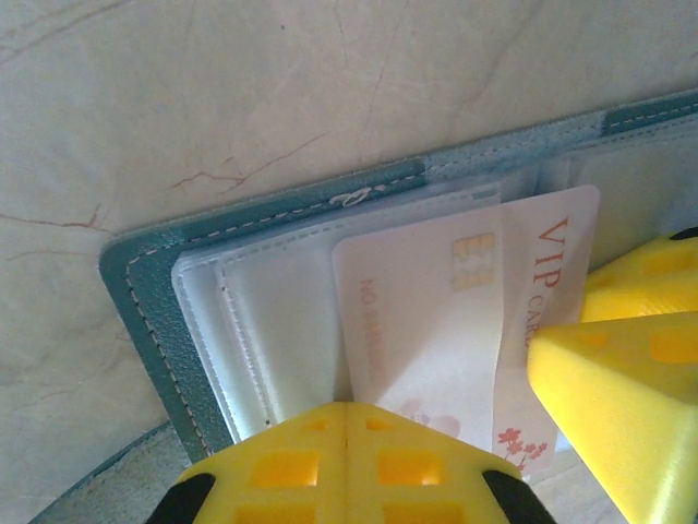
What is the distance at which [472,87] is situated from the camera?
79 mm

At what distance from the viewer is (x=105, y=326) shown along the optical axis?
7.4 cm

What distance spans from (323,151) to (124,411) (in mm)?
63

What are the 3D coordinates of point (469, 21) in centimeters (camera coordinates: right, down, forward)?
(2.2, -4.2, 7.3)

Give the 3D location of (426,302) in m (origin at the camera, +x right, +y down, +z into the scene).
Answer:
(0.017, 0.008, 0.084)

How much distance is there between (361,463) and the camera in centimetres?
6.6

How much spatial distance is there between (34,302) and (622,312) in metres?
0.11

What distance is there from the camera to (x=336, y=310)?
0.08 metres

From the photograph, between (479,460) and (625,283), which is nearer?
(479,460)

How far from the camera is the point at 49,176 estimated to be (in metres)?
0.06

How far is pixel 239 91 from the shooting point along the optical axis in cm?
6.6

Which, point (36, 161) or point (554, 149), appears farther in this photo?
point (554, 149)

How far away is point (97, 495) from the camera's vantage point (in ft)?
0.27

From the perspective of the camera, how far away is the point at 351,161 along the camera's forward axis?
0.08 meters

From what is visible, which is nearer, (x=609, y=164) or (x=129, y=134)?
(x=129, y=134)

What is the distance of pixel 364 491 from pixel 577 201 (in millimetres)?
68

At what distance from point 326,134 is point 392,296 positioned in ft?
0.10

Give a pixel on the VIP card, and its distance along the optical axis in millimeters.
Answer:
(436, 317), 86 millimeters
